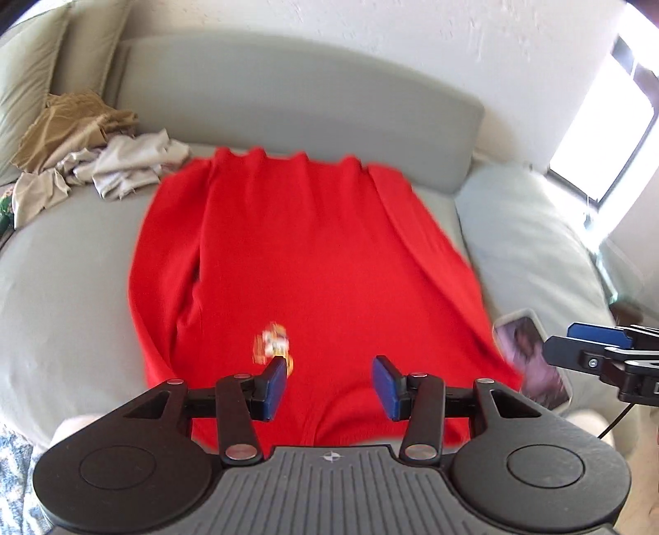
depth at the pale grey-green upholstered sofa near (297, 90)	53.3 centimeters
the spot at (440, 180) distance to camera	63.2 centimeters
the spot at (384, 278) distance from the pale grey-green upholstered sofa near (297, 90)	44.0 centimeters
